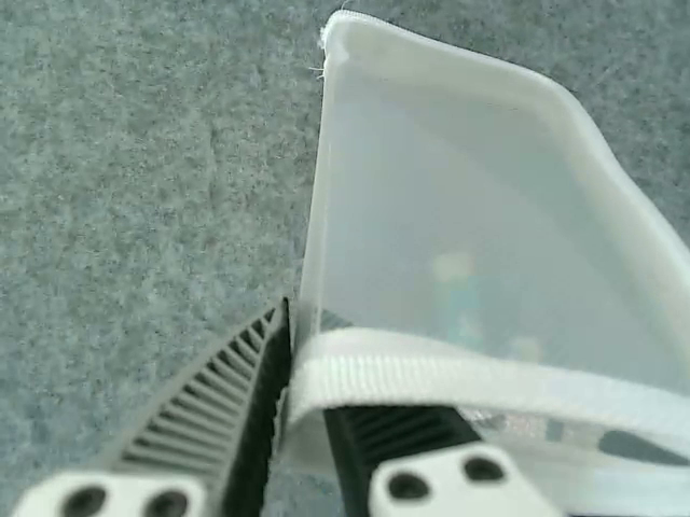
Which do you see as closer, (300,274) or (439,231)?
(439,231)

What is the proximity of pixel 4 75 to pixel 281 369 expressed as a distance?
0.23 meters

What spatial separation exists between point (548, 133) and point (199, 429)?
190 millimetres

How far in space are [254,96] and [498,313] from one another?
0.16 metres

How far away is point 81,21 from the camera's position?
238 mm

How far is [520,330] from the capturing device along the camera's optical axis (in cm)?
18.6

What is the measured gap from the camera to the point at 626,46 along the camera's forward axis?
27.6 cm

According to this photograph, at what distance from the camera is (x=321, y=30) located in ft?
0.83

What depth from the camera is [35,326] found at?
0.23 metres

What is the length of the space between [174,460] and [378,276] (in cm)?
12.6

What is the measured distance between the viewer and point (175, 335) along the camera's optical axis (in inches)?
9.28

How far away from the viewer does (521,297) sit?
18.9 centimetres

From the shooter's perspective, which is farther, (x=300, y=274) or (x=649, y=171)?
(x=649, y=171)

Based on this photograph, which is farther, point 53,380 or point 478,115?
point 53,380

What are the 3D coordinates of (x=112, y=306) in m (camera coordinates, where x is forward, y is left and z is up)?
(0.233, 0.110, -0.022)

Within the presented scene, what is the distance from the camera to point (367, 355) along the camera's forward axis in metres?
0.08

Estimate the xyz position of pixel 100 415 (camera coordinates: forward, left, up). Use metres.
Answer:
(0.230, 0.114, -0.073)

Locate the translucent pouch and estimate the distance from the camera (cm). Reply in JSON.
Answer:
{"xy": [453, 215], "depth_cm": 19.1}
